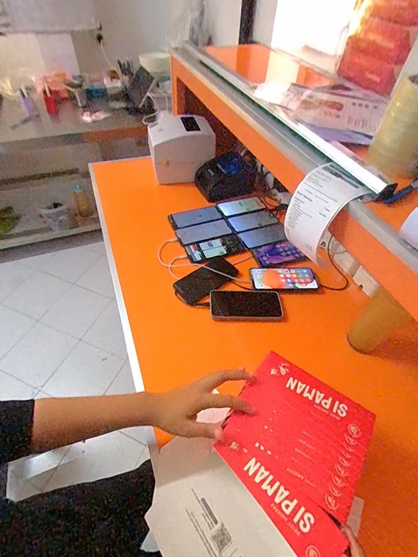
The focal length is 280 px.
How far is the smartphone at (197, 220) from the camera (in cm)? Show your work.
Edges: (170, 223), (218, 211)
True size across the view ≈ 15.9 cm
Size in the image = √((218 − 170)² + (223 − 211)²) = 49 px
Depth = focal length × true size ÷ size in the image = 280 × 15.9 ÷ 49 = 90.9 cm
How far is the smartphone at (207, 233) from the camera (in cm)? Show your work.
Edges: (177, 238), (228, 226)
True size across the view ≈ 15.7 cm
Size in the image = √((228 − 177)² + (238 − 226)²) = 52 px
Depth = focal length × true size ÷ size in the image = 280 × 15.7 ÷ 52 = 84.5 cm
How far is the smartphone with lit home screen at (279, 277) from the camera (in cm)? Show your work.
Edges: (250, 280), (316, 279)
True size across the view ≈ 17.2 cm
Size in the image = √((316 − 250)² + (280 − 279)²) = 66 px
Depth = focal length × true size ÷ size in the image = 280 × 17.2 ÷ 66 = 73.0 cm
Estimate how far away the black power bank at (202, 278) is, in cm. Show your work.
Edges: (180, 299), (230, 263)
True size across the view ≈ 15.8 cm
Size in the image = √((230 − 180)² + (299 − 263)²) = 62 px
Depth = focal length × true size ÷ size in the image = 280 × 15.8 ÷ 62 = 71.4 cm
